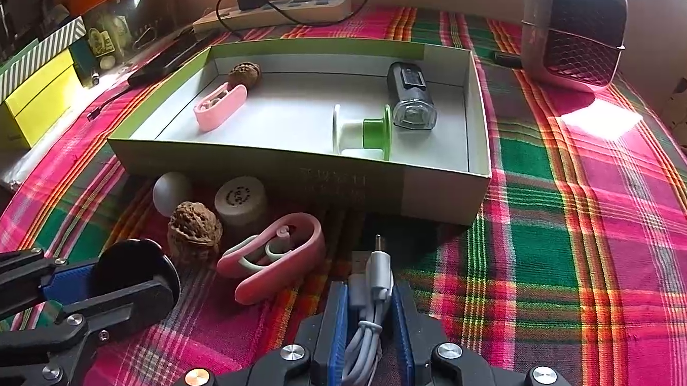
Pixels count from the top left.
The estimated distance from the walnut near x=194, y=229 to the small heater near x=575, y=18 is 33 centimeters.
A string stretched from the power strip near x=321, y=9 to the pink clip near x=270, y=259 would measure 38 centimeters.
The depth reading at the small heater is 19 centimeters.
